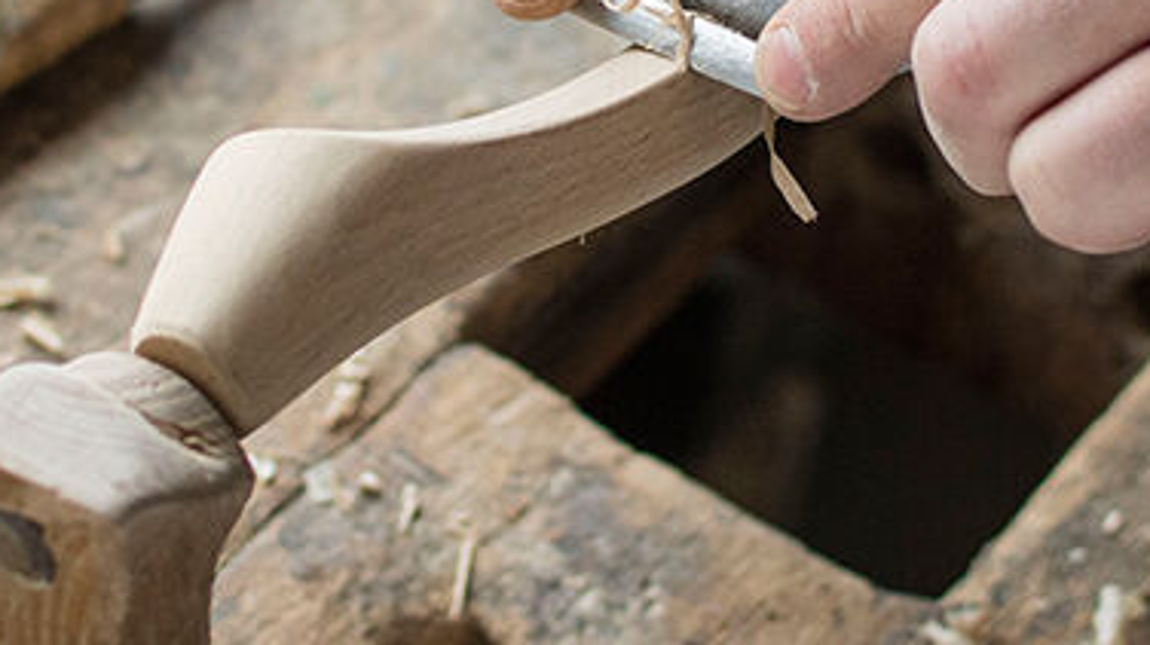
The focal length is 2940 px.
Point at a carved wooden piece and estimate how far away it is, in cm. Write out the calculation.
Location: (405, 218)
Endpoints: (129, 334), (747, 96)
Span in the image = sqrt((747 - 129)^2 + (334 - 96)^2) = 662 px
True span ≈ 11.2 cm
Depth = focal length * true span / span in the image = 2940 * 11.2 / 662 = 49.7 cm
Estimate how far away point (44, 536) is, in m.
0.455
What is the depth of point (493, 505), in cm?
61.0
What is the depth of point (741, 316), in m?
0.960
